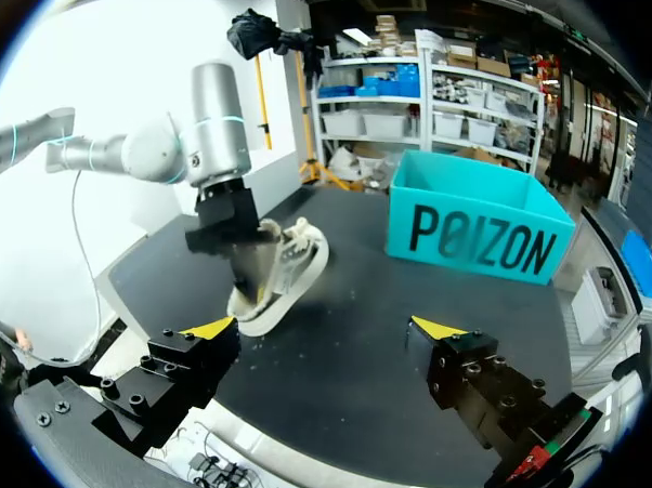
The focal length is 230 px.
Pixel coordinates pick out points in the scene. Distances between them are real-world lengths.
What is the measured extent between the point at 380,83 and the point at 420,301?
2168 millimetres

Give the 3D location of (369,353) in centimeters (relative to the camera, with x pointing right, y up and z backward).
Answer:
(6.3, -15.7, -30.0)

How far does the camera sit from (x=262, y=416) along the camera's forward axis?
0.231 m

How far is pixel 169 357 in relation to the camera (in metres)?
0.061

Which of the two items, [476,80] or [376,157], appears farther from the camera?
[376,157]

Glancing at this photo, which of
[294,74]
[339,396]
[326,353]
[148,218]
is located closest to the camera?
[339,396]

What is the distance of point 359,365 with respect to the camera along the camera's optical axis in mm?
287

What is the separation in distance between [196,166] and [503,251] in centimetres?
51.9

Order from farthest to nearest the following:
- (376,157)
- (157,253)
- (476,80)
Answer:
1. (376,157)
2. (476,80)
3. (157,253)

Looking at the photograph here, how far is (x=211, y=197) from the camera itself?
0.869ft

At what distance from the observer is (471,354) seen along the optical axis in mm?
64

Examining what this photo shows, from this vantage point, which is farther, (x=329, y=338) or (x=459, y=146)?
(x=459, y=146)

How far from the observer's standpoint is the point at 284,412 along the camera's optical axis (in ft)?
0.773

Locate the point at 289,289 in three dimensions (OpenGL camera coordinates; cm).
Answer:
(-5.9, -7.4, -36.8)

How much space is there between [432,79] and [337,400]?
7.626 ft

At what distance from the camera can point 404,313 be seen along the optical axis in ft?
1.145

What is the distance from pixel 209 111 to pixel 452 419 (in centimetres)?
50.5

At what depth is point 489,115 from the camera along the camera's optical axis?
152.3cm

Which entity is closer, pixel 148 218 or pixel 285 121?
pixel 148 218

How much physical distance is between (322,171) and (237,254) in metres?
2.223

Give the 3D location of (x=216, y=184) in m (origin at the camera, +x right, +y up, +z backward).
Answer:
(-0.144, 0.078, -0.269)

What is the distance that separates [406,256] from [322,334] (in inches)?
9.22

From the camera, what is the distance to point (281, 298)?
356mm
